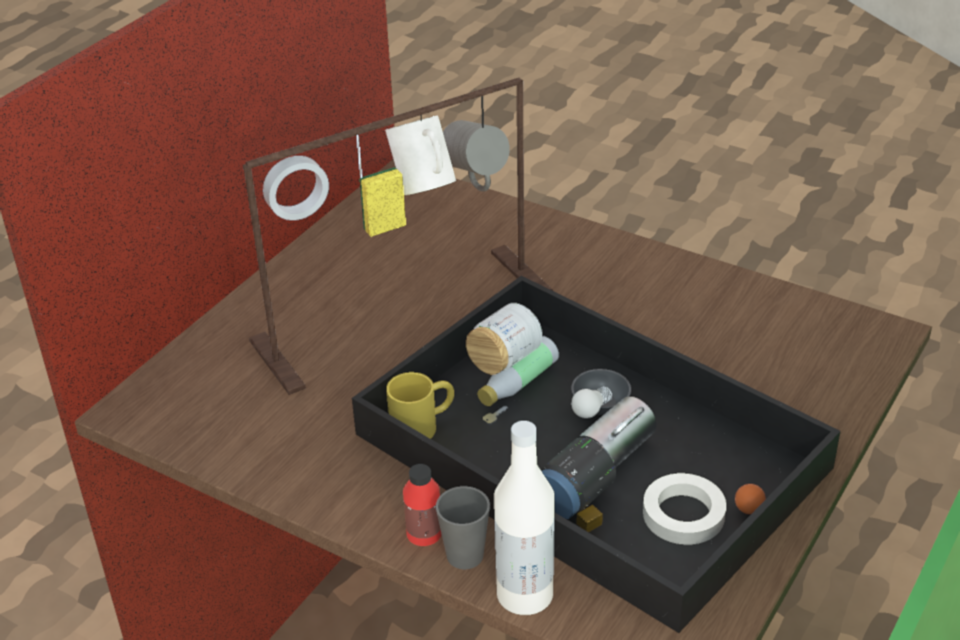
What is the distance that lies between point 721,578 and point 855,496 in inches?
57.62

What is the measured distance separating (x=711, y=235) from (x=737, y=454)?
2.053 m

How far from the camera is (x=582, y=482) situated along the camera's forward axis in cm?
193.8

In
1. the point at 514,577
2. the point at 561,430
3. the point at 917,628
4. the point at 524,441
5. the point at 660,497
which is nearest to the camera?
the point at 917,628

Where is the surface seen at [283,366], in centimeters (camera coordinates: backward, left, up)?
(-225.2, 31.9, -7.5)

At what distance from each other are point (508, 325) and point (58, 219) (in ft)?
2.237

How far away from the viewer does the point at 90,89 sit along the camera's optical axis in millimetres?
1985

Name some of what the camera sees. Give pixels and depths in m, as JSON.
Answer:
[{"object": "mug", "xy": [476, 149], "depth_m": 2.232}]

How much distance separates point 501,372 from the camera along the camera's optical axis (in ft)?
7.117

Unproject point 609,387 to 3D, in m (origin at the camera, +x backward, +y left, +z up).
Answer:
(-2.190, -0.204, -0.106)

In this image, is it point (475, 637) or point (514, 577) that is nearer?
point (514, 577)

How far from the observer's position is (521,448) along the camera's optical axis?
1698mm

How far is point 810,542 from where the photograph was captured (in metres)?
1.943

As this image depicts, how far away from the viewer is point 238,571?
274.4 centimetres

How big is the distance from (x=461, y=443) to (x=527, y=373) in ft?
0.535

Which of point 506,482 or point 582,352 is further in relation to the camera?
point 582,352

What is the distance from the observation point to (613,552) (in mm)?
1836

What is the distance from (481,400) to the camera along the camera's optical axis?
2167mm
